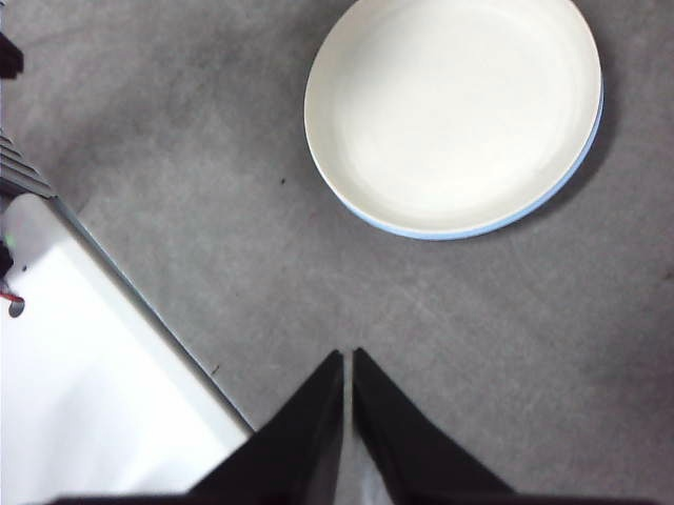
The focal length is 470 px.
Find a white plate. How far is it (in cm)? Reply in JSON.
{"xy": [456, 104], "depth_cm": 35.3}
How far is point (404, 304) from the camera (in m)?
0.332
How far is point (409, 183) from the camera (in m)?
0.348
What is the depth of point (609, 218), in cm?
30.2
